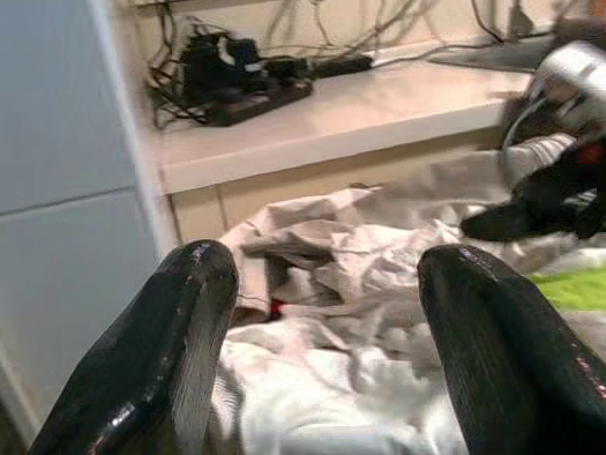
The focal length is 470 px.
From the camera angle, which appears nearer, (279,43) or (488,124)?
(488,124)

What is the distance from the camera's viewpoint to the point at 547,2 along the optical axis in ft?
3.50

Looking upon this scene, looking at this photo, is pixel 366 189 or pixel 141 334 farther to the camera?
pixel 366 189

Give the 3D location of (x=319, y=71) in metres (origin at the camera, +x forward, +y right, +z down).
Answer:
(0.904, 0.031, -0.303)

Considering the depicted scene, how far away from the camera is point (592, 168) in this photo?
0.25m

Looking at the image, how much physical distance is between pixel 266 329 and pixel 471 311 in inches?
9.98

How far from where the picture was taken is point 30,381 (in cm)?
33.9

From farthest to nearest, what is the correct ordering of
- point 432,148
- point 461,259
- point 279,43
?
point 279,43 → point 432,148 → point 461,259

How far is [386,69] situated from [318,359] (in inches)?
28.12

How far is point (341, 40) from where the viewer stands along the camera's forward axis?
0.96m

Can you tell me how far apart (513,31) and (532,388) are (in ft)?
3.94

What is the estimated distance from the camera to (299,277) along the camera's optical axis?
1.367 feet

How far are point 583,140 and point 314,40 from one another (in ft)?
2.55

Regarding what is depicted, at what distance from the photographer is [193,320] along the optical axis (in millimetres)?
71

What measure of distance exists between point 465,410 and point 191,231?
1.793ft

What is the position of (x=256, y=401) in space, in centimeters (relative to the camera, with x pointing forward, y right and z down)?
(25.9, -2.6, 9.6)

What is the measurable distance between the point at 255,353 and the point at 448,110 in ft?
1.63

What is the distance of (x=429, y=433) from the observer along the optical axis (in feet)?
0.83

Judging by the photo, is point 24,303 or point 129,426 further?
point 24,303

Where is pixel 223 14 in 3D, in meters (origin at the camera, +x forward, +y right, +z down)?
(0.883, -0.153, -0.407)

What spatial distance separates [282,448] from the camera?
25.8 cm

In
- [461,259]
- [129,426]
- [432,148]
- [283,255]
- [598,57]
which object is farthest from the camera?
[432,148]

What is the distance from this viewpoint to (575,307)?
302 mm
